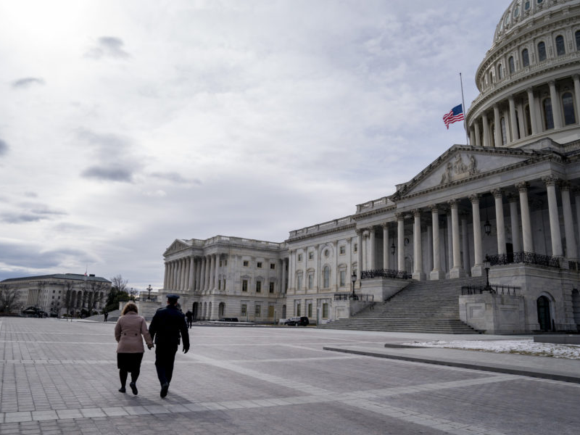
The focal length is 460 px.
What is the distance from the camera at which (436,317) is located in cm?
3380

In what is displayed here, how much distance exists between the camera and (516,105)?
57.8 meters

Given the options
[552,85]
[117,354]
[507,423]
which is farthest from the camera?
[552,85]

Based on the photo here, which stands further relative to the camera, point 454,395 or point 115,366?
point 115,366

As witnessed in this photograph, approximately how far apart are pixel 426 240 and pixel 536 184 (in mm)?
17753

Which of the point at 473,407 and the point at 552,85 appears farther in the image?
the point at 552,85

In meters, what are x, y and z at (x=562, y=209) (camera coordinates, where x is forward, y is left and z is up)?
(41.12, -24.56, 0.68)

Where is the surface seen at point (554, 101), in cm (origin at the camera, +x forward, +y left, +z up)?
(5243, -3039, 1325)

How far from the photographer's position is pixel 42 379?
977 cm

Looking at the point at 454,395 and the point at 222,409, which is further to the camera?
the point at 454,395

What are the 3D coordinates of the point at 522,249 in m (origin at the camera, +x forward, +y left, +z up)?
(44.20, -22.43, -3.05)

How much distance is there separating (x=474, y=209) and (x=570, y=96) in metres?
23.5

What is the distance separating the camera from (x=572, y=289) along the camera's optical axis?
35.8 m

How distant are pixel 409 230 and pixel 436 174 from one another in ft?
41.3

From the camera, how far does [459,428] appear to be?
248 inches

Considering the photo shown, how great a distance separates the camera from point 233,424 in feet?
20.8

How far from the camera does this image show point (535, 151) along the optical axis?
3868cm

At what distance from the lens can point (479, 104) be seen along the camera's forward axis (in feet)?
206

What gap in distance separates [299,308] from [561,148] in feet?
164

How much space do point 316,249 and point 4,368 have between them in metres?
67.8

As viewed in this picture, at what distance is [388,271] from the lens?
48.9 metres

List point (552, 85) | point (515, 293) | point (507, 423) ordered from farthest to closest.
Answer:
point (552, 85)
point (515, 293)
point (507, 423)

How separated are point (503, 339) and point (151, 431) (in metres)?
23.0
